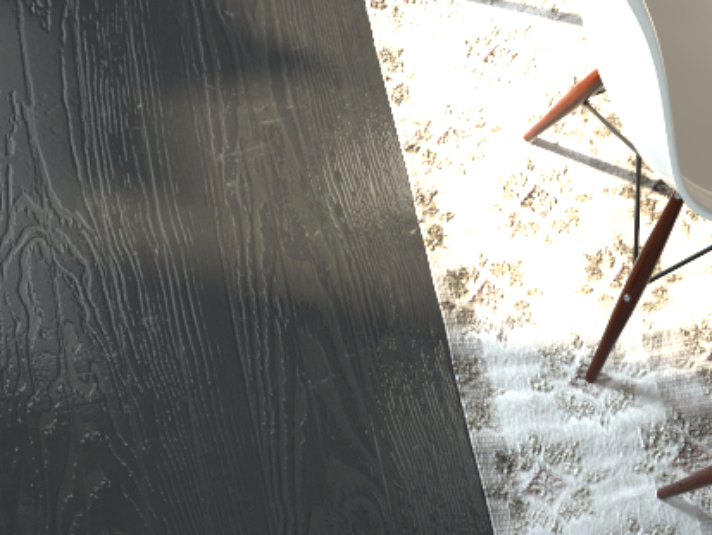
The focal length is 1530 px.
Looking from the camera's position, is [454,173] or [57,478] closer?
[57,478]

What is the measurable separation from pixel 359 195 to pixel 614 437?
50cm

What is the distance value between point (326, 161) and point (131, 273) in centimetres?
32

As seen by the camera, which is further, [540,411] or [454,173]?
[454,173]

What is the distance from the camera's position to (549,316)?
2078 millimetres

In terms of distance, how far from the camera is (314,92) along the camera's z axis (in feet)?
7.40

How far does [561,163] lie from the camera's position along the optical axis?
2198mm

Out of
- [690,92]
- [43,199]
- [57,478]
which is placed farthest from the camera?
[43,199]

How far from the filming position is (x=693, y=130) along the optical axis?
5.70 feet

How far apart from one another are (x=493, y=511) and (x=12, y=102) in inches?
35.8

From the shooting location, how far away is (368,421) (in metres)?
2.01

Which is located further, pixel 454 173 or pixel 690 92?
pixel 454 173

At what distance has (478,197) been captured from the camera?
217cm

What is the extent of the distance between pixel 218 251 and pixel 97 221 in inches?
6.8

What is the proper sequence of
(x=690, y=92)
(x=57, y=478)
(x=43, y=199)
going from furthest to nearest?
1. (x=43, y=199)
2. (x=57, y=478)
3. (x=690, y=92)

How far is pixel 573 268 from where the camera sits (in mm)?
2115

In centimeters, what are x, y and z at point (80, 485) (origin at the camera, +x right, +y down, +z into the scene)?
(-35, 28, 196)

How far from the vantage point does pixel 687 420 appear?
2004 millimetres

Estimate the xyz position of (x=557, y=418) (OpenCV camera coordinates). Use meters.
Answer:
(0.27, 0.20, 2.01)

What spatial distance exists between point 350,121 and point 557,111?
0.31 metres

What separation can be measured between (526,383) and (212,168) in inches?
21.5

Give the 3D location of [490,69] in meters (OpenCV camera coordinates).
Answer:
(0.20, -0.29, 2.28)

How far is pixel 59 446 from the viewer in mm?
1990
